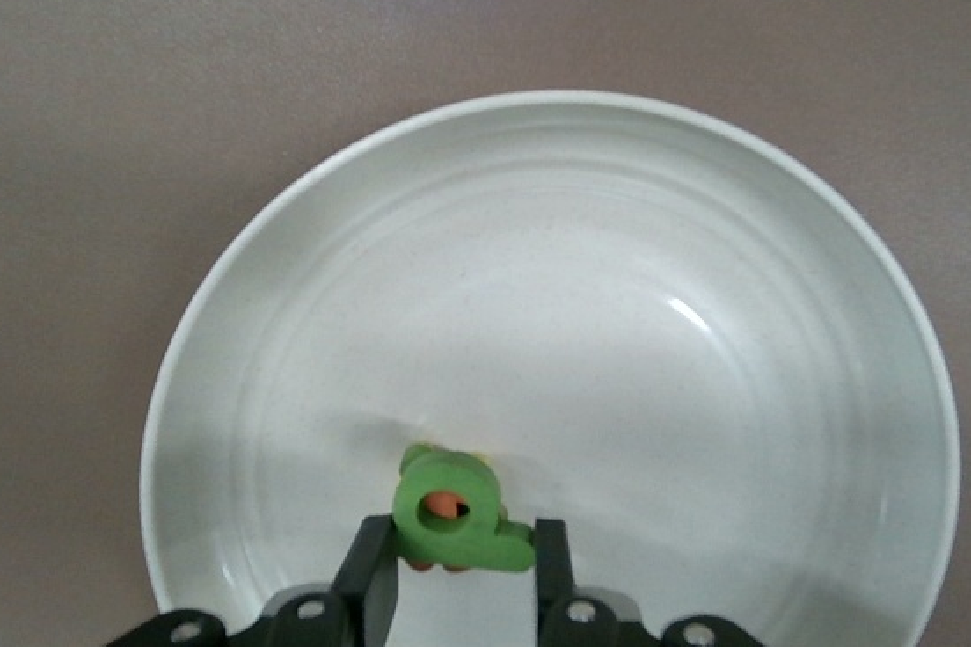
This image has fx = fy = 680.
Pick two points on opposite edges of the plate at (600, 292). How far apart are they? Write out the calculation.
True span: about 18.6 cm
Edge pixels: (177, 327), (956, 434)
Span in the image = sqrt((956 - 177)^2 + (434 - 327)^2) = 786 px
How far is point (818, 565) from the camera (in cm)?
18.6
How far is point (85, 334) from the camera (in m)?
0.180
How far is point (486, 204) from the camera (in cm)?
17.2
